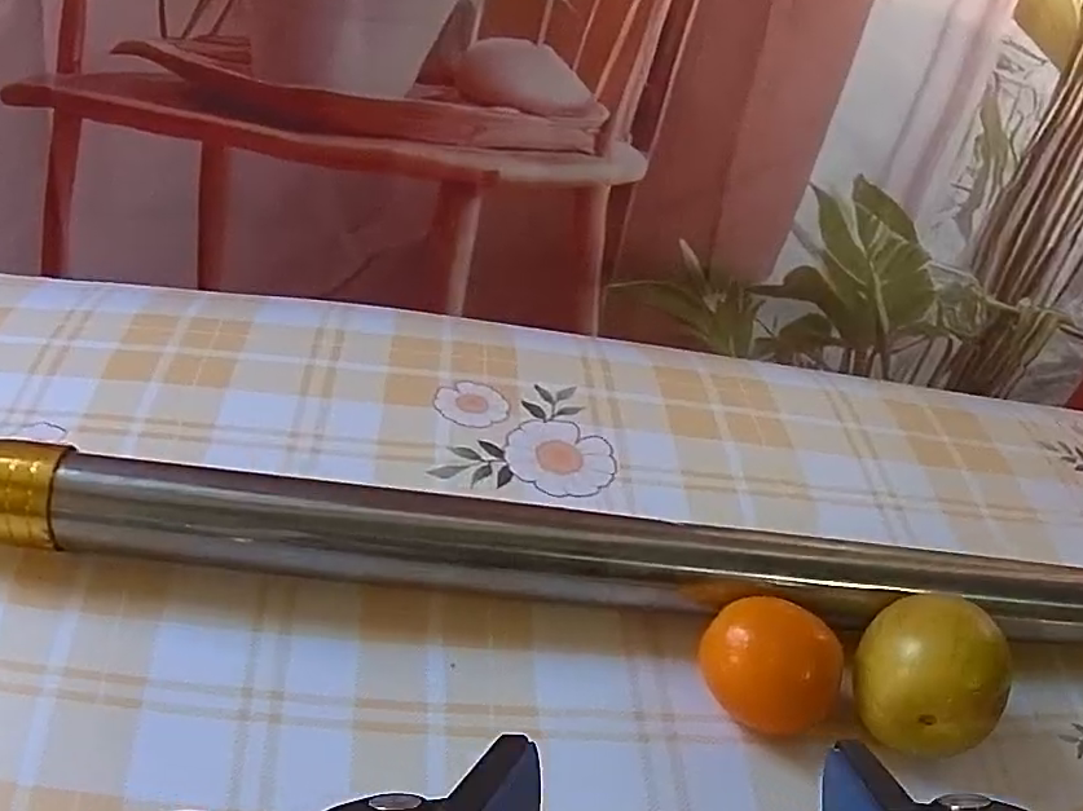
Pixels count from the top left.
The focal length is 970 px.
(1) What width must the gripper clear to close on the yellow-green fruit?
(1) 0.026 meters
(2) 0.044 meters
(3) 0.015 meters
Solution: (2) 0.044 meters
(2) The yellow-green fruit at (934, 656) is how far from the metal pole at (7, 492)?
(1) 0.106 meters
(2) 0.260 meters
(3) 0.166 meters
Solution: (2) 0.260 meters
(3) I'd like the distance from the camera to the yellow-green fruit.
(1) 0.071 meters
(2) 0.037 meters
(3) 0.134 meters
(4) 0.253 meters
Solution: (4) 0.253 meters
